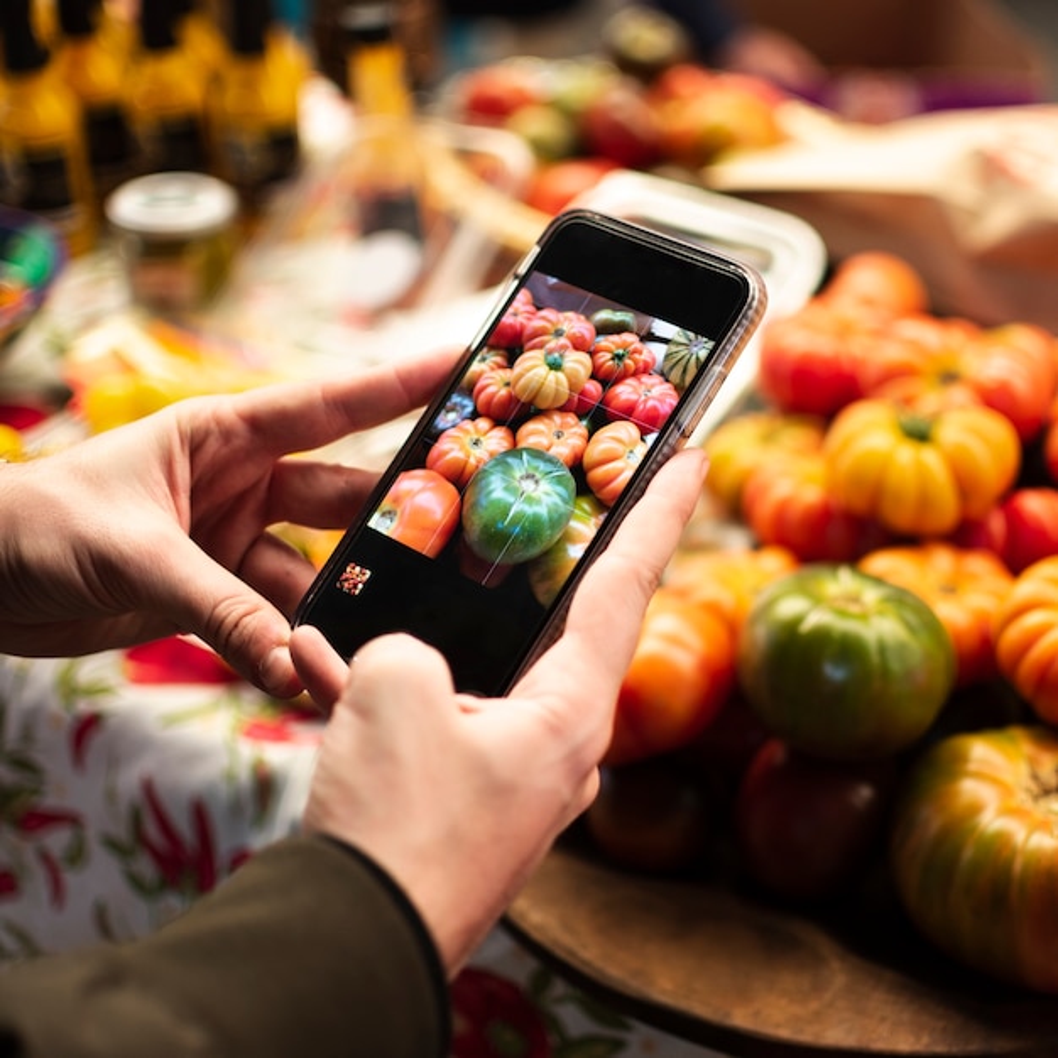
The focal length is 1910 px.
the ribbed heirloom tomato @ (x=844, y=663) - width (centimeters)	7.5
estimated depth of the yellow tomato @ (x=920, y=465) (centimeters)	73.6
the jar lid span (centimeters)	6.4
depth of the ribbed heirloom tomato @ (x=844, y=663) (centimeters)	66.1
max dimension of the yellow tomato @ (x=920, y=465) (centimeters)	7.5
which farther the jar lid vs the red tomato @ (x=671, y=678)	jar lid
